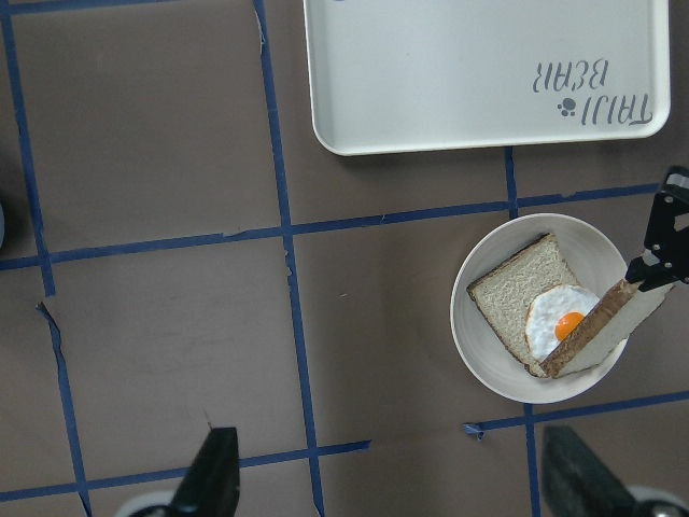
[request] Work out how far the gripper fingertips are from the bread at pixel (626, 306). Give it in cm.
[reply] 34.0 centimeters
